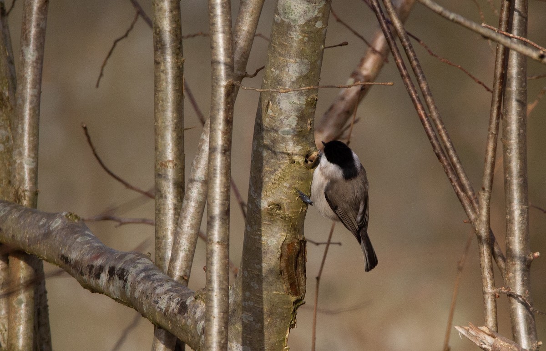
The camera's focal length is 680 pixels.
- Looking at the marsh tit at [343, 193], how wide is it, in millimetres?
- 52 mm
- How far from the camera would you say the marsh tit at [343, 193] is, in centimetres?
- 57.2 cm
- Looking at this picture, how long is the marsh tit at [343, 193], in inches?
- 4.5 in
